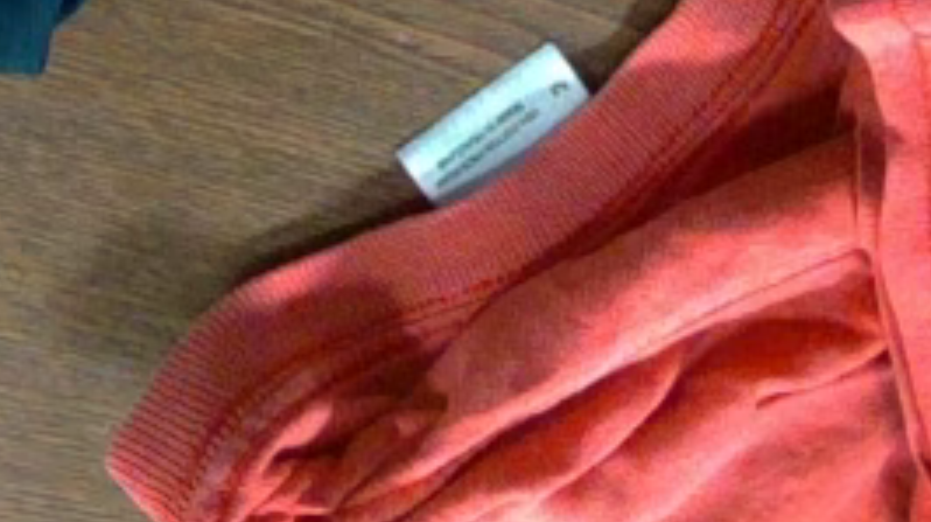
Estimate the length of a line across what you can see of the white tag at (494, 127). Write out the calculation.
Actual span ~ 3.4 cm
Edges: (416, 184), (575, 69)
Span in pixels = sqrt((575 - 416)**2 + (184 - 69)**2) = 196 px
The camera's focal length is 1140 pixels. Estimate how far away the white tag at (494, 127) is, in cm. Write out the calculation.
Distance = focal length * actual span / span in pixels = 1140 * 3.4 / 196 = 19.8 cm
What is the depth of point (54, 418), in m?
0.197
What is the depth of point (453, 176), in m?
0.198
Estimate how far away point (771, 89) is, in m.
0.200
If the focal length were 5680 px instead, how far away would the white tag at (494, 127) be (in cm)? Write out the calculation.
Distance = focal length * actual span / span in pixels = 5680 * 3.4 / 196 = 98.5 cm
